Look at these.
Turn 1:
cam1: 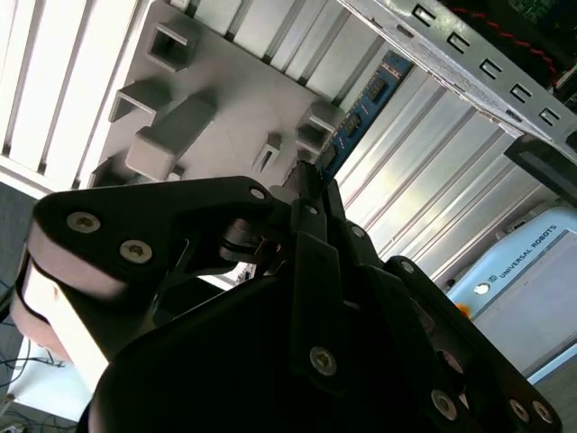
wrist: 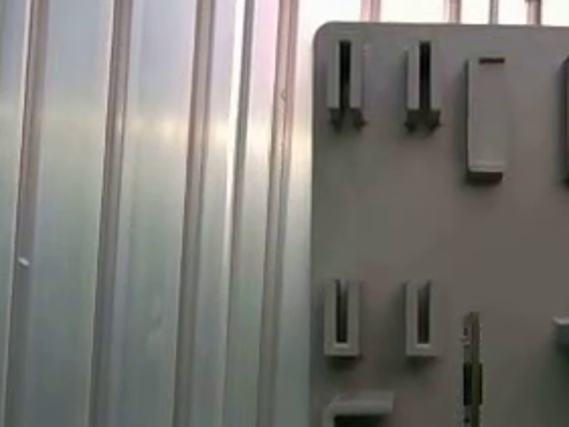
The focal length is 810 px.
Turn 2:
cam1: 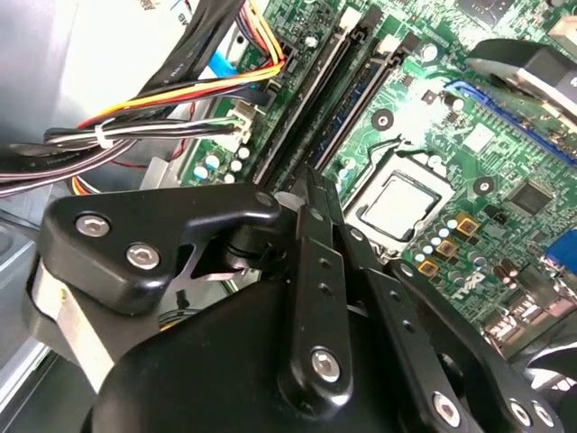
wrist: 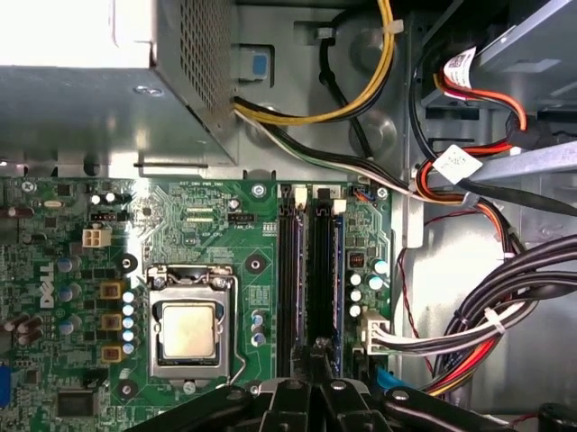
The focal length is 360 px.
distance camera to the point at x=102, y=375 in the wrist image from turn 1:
39.1 centimetres
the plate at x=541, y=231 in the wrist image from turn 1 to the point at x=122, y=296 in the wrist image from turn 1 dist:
20.1 centimetres
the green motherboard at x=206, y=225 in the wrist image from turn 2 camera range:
20.9 centimetres
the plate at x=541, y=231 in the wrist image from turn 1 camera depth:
36.9 centimetres
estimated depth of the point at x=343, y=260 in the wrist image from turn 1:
37.8 centimetres
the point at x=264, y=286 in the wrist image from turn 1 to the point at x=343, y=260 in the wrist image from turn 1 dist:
4.0 centimetres
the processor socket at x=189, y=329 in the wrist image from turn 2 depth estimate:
20.4 centimetres
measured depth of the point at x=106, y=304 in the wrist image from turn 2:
20.6 centimetres
